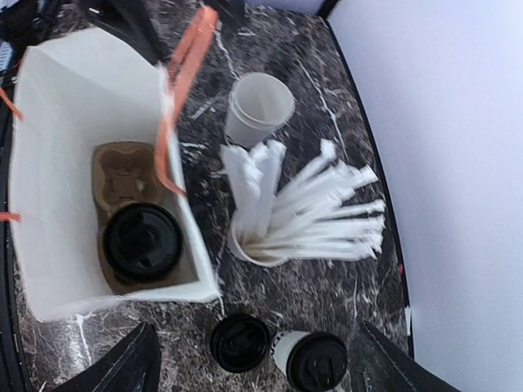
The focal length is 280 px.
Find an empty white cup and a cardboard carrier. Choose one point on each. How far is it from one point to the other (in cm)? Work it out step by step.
Empty white cup: pixel (257, 106), depth ≈ 42.4 cm
Cardboard carrier: pixel (122, 176), depth ≈ 39.4 cm
Gap across the image ≈ 23.3 cm
Depth gap = 42.4 − 39.4 = 3.0 cm
Distance = √(gap across the image² + depth gap²) = √(23.3² + 3.0²) = 23.5 cm
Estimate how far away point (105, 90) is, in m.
0.247
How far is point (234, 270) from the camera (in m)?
0.422
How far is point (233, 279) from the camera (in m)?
0.418
